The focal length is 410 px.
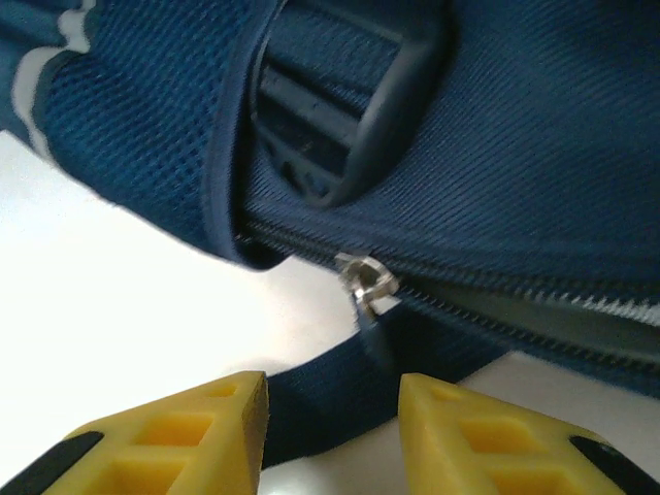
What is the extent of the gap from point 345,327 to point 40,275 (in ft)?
0.479

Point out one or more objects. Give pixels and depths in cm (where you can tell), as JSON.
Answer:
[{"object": "dark strap", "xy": [330, 397], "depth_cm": 10.7}, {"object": "silver zipper slider", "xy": [366, 281], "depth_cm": 7.9}, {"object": "mesh side pocket", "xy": [134, 134]}]

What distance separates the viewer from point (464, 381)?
0.332ft

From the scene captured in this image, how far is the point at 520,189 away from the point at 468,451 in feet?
0.133

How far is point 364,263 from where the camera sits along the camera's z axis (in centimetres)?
7.7

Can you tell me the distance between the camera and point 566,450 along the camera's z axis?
2.40 inches

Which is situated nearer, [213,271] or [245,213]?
[245,213]

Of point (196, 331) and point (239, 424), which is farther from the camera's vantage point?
point (196, 331)

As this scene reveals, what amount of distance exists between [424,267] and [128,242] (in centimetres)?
13.4

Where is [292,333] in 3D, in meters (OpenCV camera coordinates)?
(-0.011, 0.026, 0.122)

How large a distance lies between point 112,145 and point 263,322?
6.5 cm

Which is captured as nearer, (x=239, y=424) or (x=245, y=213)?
(x=239, y=424)

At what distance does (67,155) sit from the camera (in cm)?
11.1

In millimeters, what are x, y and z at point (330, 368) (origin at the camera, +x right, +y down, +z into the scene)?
(1, 33, 110)

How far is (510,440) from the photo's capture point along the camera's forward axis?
0.071 m

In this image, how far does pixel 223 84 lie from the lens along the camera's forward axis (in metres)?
0.088

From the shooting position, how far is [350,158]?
7.0 centimetres

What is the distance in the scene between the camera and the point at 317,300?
0.402ft
